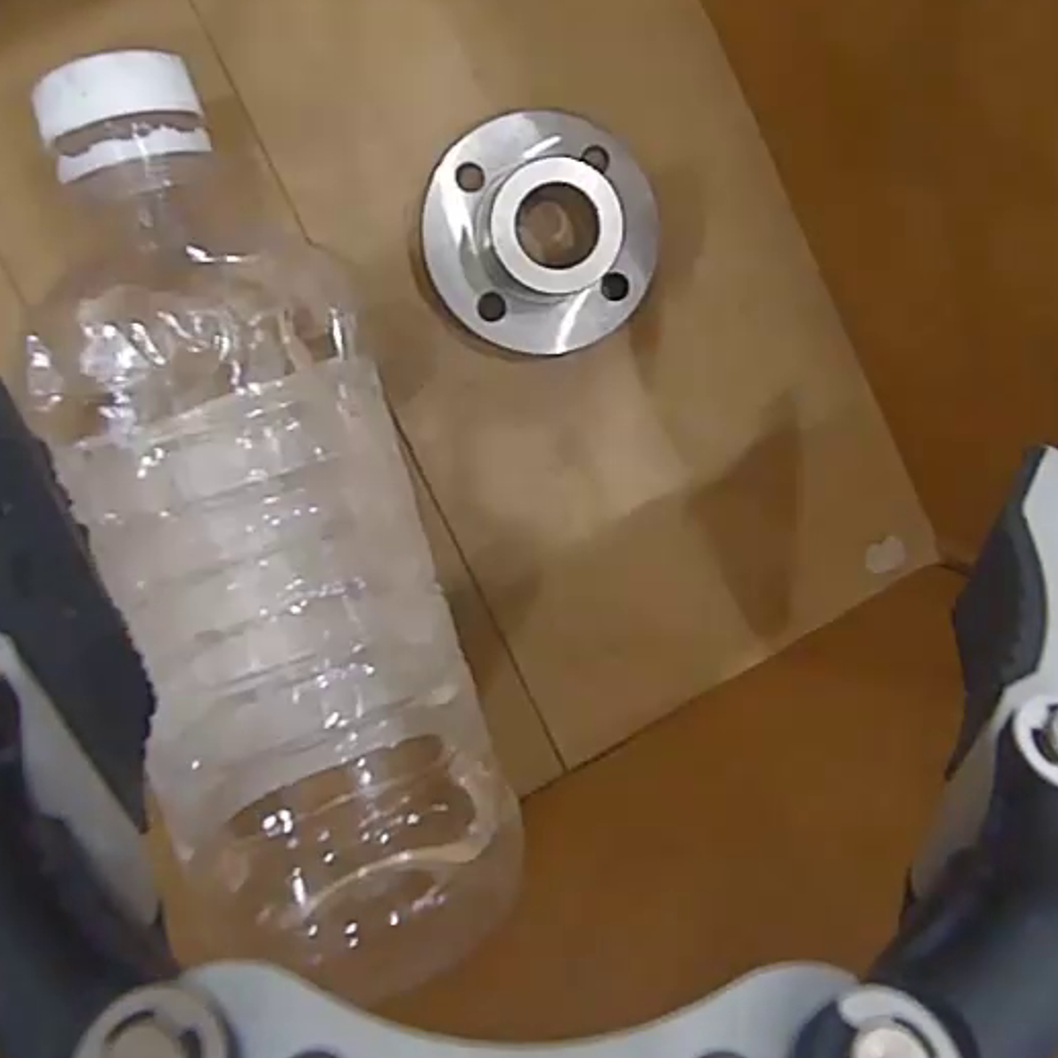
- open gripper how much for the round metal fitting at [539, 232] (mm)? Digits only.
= 57
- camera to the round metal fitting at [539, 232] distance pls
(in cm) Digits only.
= 23.8
